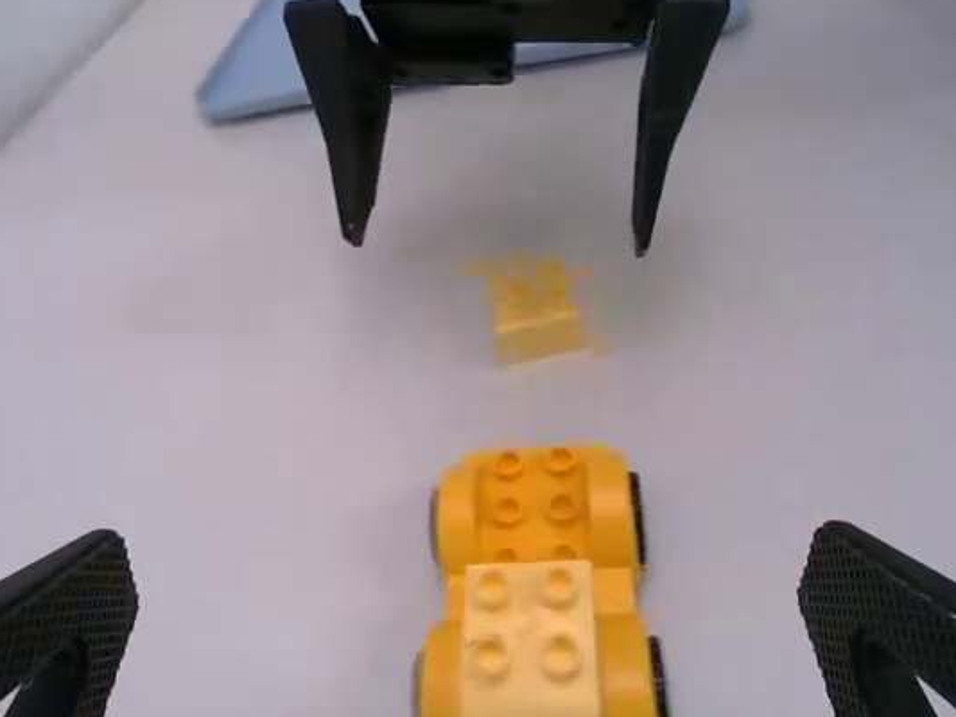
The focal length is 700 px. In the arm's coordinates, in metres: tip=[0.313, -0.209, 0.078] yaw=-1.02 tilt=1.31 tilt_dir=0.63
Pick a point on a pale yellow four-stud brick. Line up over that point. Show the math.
Pale yellow four-stud brick: pixel (528, 651)
Spot straight below the gripper: below the image
Error right in the image ≈ -0.007 m
Error up in the image ≈ 0.019 m
Image right, in the arm's axes = (cos(yaw), sin(yaw)) = (cos(-1.02), sin(-1.02)) = (0.523, -0.852)
Image up, in the arm's axes = (-sin(yaw), cos(yaw)) = (0.852, 0.523)
Move = error right × image right + error up × image up = -0.007 × (0.523, -0.852) + 0.019 × (0.852, 0.523) = (0.013, 0.016) m
New position = tip + move = (0.313, -0.209) + (0.013, 0.016) = (0.326, -0.193) m
Distance to move = √(0.013² + 0.016²) = 0.021 m
Lined up before the move (within 0.02 m)? 0.021 ≥ 0.02, so no
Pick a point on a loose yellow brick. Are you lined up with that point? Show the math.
Loose yellow brick: pixel (537, 325)
Spot straight below the gripper: below the image
Error right in the image ≈ 0.002 m
Error up in the image ≈ 0.146 m
Image right, in the arm's axes = (cos(yaw), sin(yaw)) = (cos(-1.02), sin(-1.02)) = (0.523, -0.852)
Image up, in the arm's axes = (-sin(yaw), cos(yaw)) = (0.852, 0.523)
Move = error right × image right + error up × image up = 0.002 × (0.523, -0.852) + 0.146 × (0.852, 0.523) = (0.125, 0.075) m
New position = tip + move = (0.313, -0.209) + (0.125, 0.075) = (0.438, -0.134) m
Distance to move = √(0.125² + 0.075²) = 0.146 m
Lined up (within 0.02 m)? 0.146 ≥ 0.02, so no
